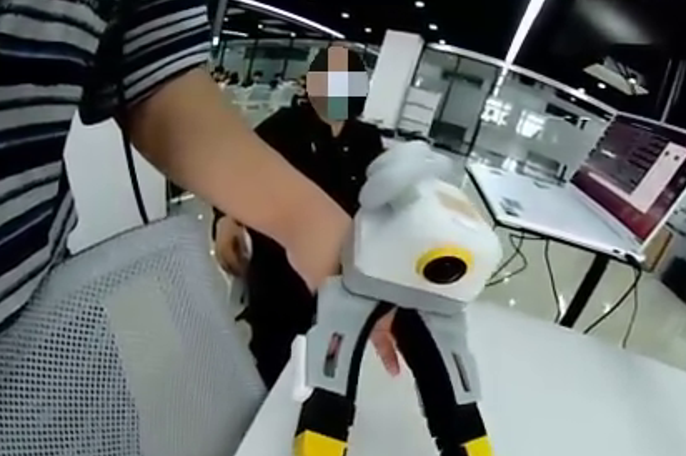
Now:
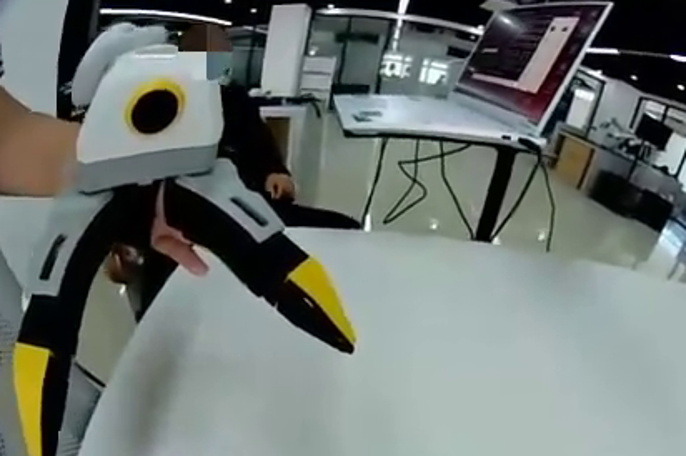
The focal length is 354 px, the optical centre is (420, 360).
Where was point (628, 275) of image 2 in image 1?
[685, 377]
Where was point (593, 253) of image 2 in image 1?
[654, 339]
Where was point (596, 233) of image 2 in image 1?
[661, 317]
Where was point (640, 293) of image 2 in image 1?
out of view
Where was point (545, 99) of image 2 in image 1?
[651, 220]
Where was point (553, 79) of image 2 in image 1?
[661, 204]
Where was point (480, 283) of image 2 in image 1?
[573, 371]
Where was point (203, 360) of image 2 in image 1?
[371, 391]
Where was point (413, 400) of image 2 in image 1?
out of view
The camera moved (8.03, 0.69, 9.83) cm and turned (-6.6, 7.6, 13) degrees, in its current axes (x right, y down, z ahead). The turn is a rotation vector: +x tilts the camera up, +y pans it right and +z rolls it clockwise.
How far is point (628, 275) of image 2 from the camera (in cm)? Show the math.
In image 1: (685, 377)
Lens distortion: too large to triangulate
Depth ~ 54.5 cm
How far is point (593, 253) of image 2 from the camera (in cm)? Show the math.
In image 1: (654, 339)
Lens distortion: too large to triangulate
Depth ~ 246.0 cm
